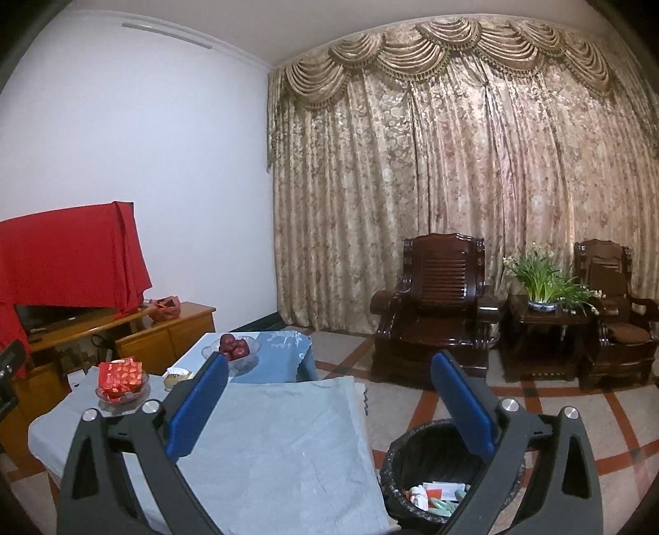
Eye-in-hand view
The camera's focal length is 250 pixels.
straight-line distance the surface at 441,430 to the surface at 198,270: 2.21 meters
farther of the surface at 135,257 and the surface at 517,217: The surface at 517,217
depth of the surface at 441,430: 0.54 meters
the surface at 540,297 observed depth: 1.28 meters
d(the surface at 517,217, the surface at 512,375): 1.24 meters
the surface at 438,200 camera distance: 1.98 meters
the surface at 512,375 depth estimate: 1.34 meters
